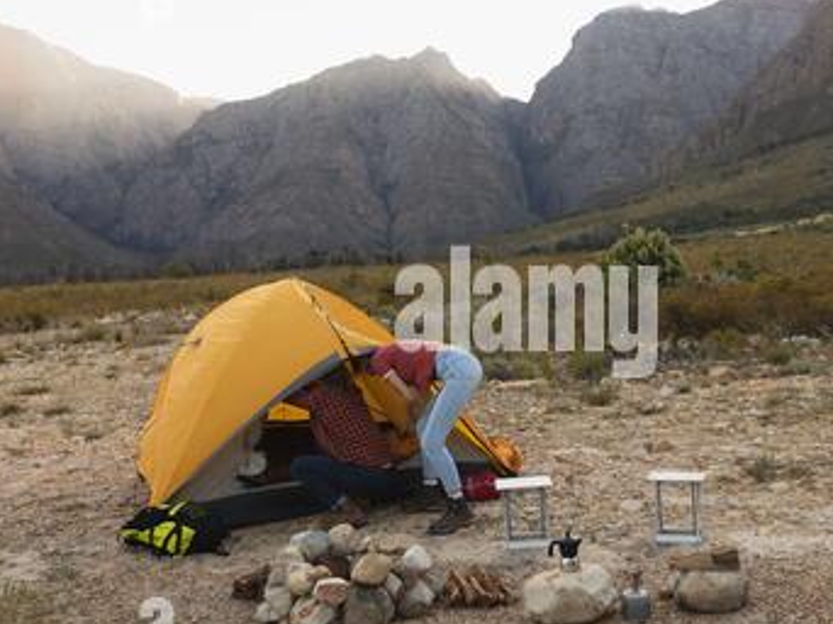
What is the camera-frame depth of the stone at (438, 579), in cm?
758.6
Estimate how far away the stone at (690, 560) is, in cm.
725.8
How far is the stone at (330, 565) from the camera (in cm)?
758.8
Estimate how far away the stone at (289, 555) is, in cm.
777.3
